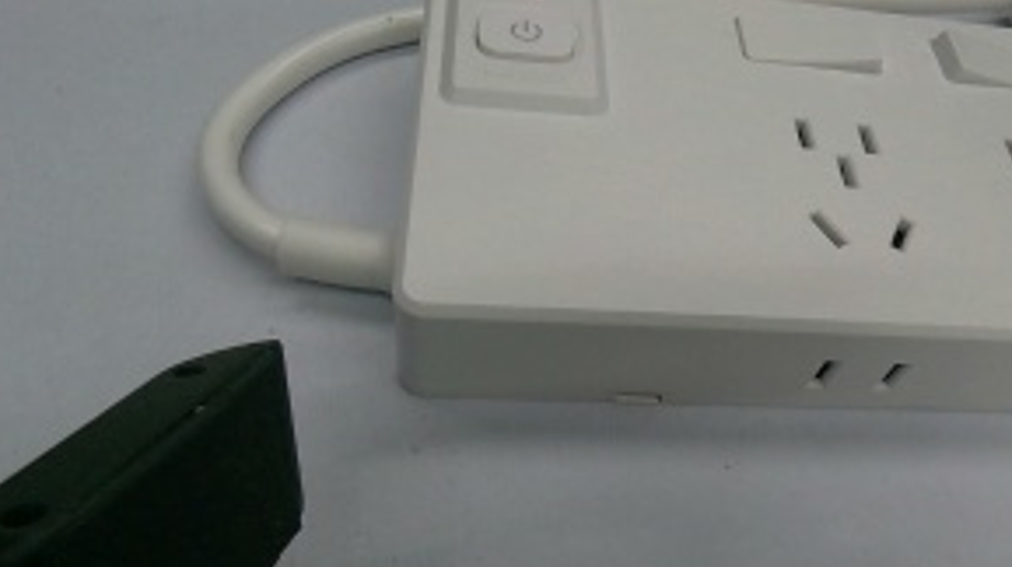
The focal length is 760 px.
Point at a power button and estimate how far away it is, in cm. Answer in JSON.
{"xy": [527, 33], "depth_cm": 14.0}
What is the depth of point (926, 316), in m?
0.123
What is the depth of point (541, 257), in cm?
11.7
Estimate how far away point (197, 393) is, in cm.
7.2
